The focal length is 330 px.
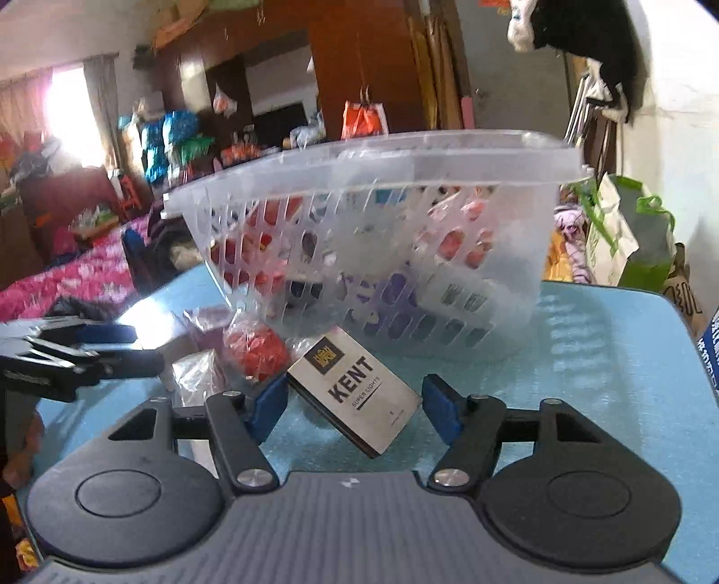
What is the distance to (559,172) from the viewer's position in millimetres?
118

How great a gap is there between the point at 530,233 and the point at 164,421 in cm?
16.9

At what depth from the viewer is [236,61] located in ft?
8.021

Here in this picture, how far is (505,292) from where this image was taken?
173 millimetres

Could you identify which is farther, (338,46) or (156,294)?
(338,46)

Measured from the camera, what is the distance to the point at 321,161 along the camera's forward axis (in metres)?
0.153

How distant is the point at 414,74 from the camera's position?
6.194 ft

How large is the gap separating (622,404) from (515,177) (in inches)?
5.56

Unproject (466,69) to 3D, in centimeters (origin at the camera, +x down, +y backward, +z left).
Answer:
(-172.6, -197.7, -83.1)

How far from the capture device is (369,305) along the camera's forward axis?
0.690ft

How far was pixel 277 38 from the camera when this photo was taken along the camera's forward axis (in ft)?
6.769

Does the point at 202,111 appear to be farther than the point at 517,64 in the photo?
Yes

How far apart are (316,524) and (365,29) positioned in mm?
2631

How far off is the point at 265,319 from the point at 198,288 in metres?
0.184

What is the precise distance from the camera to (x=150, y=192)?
2920 millimetres

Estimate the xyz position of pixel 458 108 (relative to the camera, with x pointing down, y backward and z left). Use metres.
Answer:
(-1.474, -2.191, -0.787)

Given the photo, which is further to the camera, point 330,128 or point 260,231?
point 330,128
